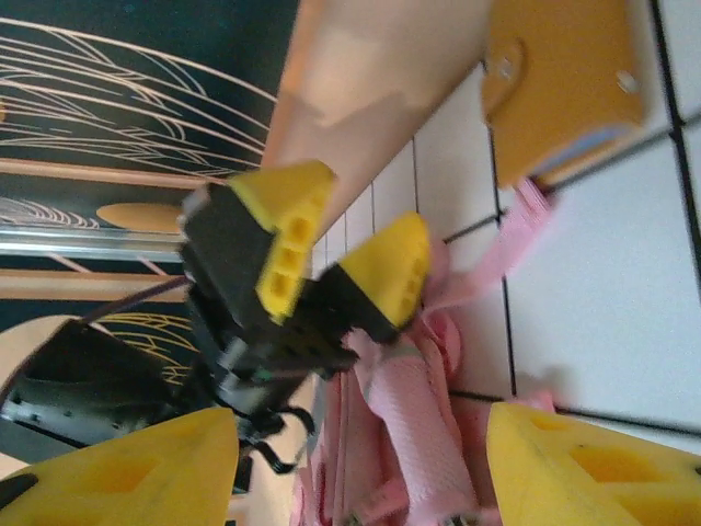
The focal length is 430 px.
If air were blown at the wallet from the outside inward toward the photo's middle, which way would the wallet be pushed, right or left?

left

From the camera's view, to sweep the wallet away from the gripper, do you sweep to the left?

no

